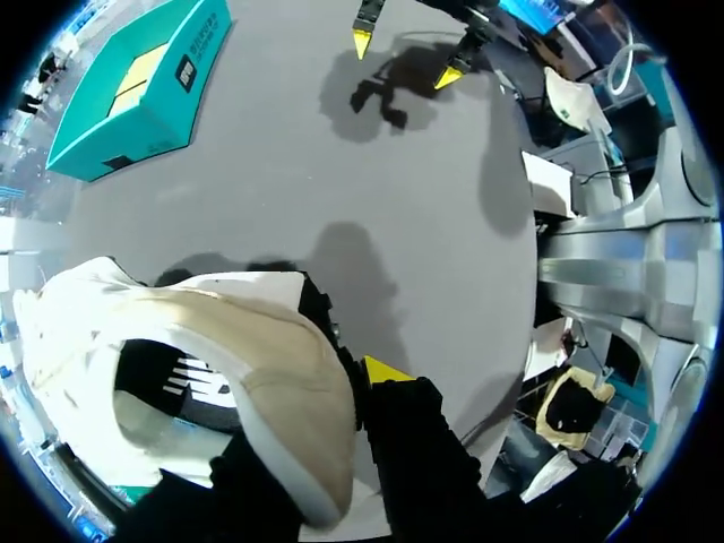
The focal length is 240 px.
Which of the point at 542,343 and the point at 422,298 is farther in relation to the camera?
the point at 542,343

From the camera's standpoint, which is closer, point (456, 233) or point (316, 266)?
point (316, 266)

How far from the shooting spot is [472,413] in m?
0.363

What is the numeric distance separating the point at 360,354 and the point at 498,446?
476 millimetres

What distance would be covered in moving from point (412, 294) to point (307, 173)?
0.736ft

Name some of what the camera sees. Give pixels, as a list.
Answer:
- lifted shoe (227, 375)

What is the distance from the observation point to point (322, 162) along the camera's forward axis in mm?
308

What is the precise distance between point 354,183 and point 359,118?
0.112 meters

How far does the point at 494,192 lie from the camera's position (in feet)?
1.143

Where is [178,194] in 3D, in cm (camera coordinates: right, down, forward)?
(-26.2, -11.4, 27.8)

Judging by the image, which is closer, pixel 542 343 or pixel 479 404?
pixel 479 404

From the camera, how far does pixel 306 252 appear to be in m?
0.311

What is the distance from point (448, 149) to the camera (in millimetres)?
334

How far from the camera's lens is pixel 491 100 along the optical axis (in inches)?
13.59

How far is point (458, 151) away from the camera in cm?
33.6

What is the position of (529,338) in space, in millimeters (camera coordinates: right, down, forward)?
(360, 141, 373)

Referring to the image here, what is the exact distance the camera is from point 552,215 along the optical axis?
2.140ft

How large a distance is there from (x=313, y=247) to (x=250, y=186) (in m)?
0.125
